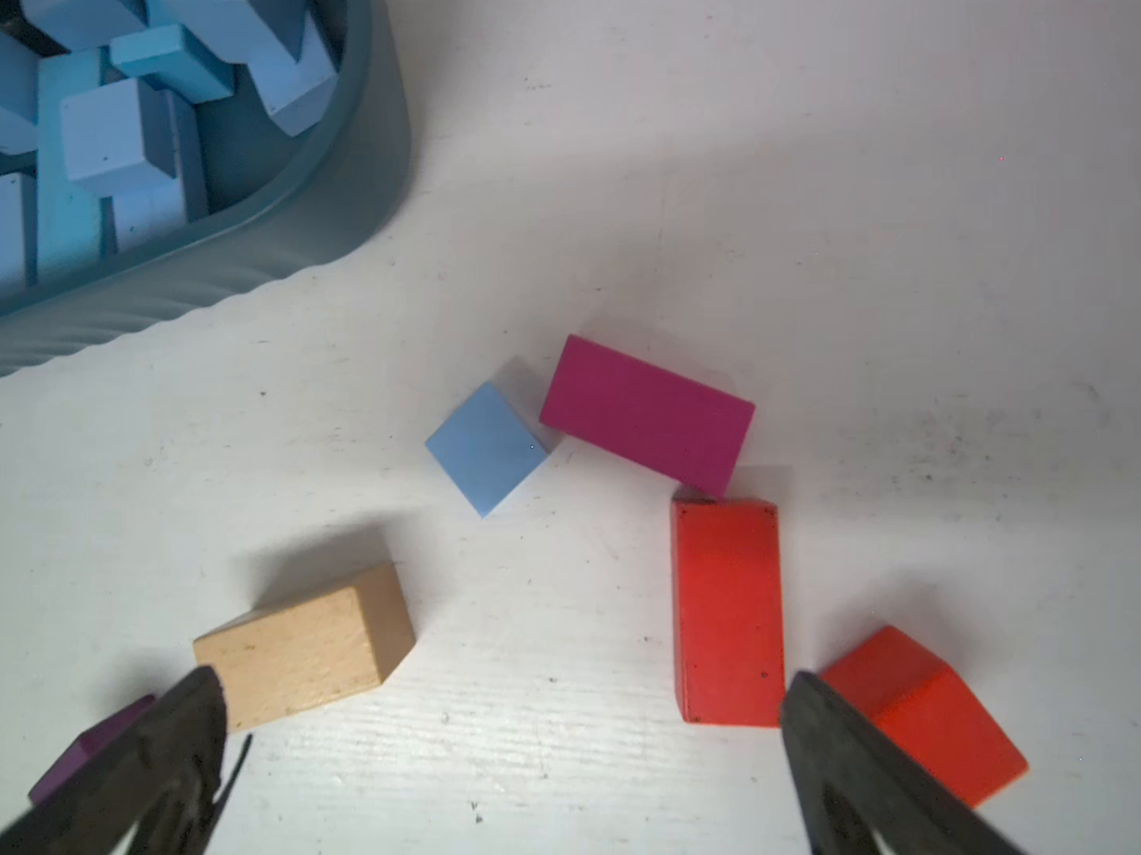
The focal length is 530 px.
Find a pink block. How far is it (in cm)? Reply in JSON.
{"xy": [647, 414], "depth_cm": 16.5}
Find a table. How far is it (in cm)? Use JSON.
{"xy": [893, 174], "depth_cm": 17.1}
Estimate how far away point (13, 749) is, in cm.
21.4
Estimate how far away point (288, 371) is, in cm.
20.2
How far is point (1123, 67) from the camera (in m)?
0.162
